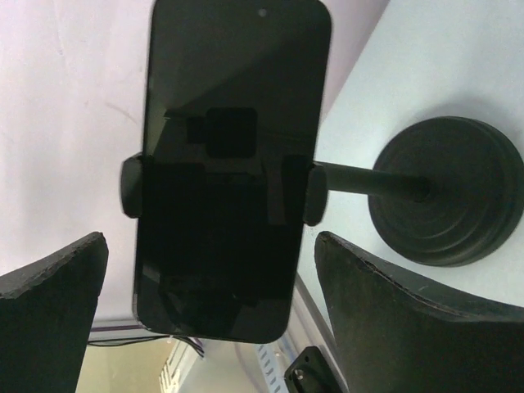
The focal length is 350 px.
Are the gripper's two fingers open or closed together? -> The gripper's fingers are open, with a gap between them.
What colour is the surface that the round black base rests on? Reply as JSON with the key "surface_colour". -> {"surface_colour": "white"}
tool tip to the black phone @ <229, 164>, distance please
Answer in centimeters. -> approx 3.3 centimetres
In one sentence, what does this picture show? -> A dark, rounded rectangular object that looks like a phone is held in a black stand with a round base on a pale surface, with dark gripper fingers at the left and right edges.
